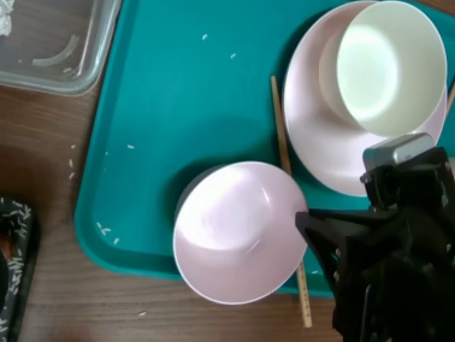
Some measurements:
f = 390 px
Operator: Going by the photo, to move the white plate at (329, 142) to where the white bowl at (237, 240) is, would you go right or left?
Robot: Left.
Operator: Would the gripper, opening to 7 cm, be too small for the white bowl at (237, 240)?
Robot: Yep.
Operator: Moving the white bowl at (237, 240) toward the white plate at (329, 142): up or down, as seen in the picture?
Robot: Up.
